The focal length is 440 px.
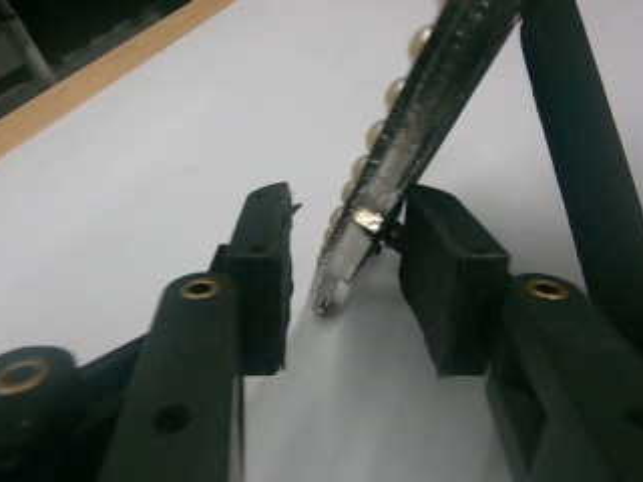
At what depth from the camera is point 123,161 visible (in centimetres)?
27.1

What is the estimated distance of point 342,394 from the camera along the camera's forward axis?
154 mm

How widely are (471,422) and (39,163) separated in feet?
0.962

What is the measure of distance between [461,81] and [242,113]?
0.784 ft

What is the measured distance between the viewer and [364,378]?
157 millimetres

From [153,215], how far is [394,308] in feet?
0.450

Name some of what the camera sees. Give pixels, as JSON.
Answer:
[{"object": "black bar", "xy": [587, 151]}]

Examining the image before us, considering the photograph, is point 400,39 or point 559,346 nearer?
point 559,346

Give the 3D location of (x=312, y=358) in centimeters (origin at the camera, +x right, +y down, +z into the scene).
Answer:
(-0.3, 4.4, 16.5)

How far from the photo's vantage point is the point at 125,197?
0.805 ft

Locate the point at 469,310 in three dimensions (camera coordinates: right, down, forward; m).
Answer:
(0.027, 0.013, 0.081)

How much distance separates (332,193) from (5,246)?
0.575ft

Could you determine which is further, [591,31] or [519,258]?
[591,31]

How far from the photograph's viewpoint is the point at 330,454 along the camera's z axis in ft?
0.460

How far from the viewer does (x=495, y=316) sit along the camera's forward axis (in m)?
0.082

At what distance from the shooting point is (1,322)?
19.3 cm

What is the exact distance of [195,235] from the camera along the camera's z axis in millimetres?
217

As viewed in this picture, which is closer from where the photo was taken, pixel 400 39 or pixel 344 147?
pixel 344 147
